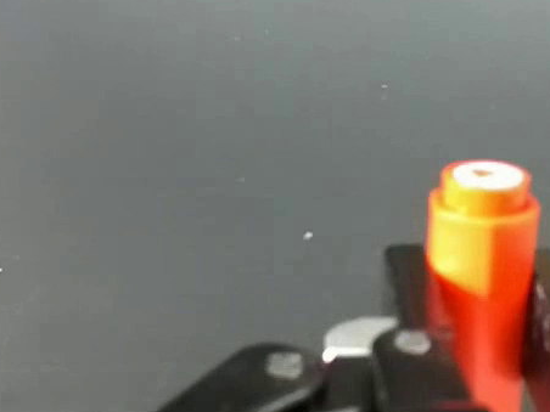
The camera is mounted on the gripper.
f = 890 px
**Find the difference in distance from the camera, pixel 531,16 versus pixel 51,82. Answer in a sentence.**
From the viewpoint, pixel 531,16 is farther than pixel 51,82 by approximately 0.073m.

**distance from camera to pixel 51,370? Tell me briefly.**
The camera's distance to pixel 51,370 comes out to 0.330m.

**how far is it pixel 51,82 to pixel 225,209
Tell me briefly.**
Pixel 51,82 and pixel 225,209 sit about 0.082m from each other.

